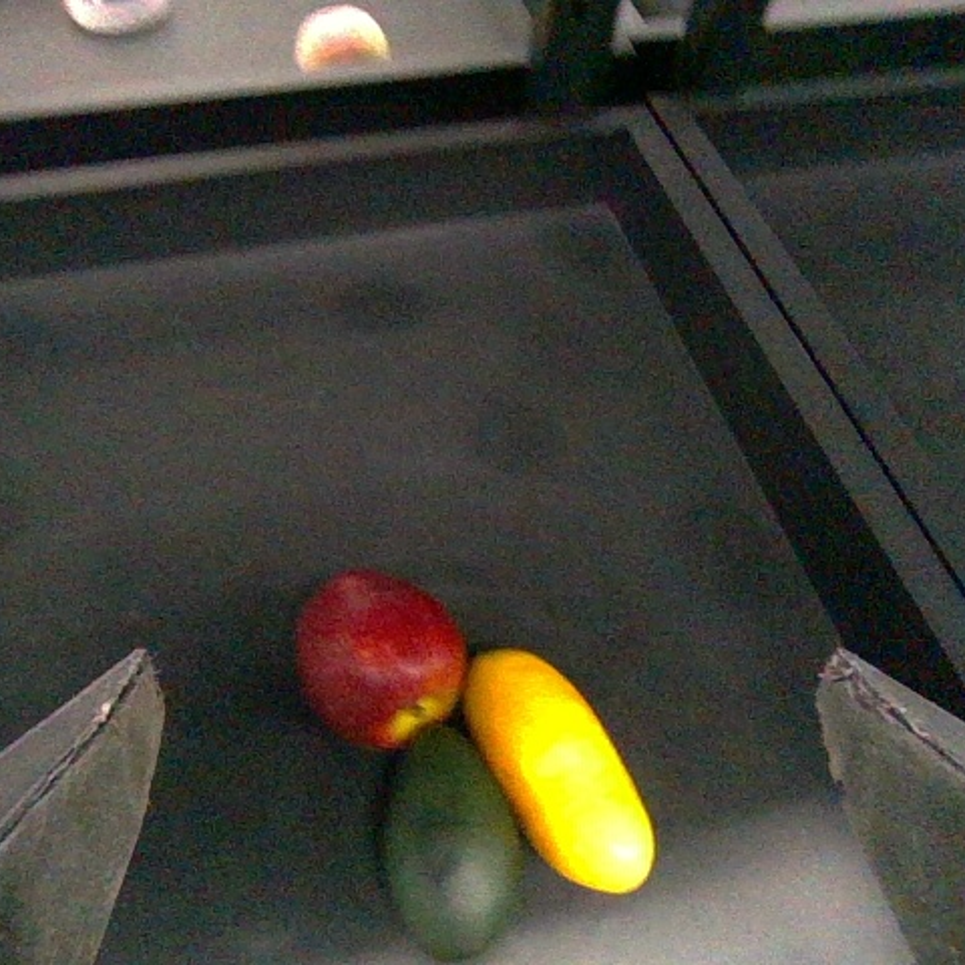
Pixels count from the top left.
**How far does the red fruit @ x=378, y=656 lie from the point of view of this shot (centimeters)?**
~37.0 centimeters

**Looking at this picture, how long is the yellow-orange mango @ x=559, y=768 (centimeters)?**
~11.9 centimeters

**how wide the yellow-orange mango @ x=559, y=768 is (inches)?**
~2.1 inches

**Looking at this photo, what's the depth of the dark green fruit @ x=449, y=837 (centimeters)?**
~33.6 centimeters

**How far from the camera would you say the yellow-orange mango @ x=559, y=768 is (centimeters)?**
~35.1 centimeters

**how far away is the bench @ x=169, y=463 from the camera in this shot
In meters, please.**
~0.514 meters

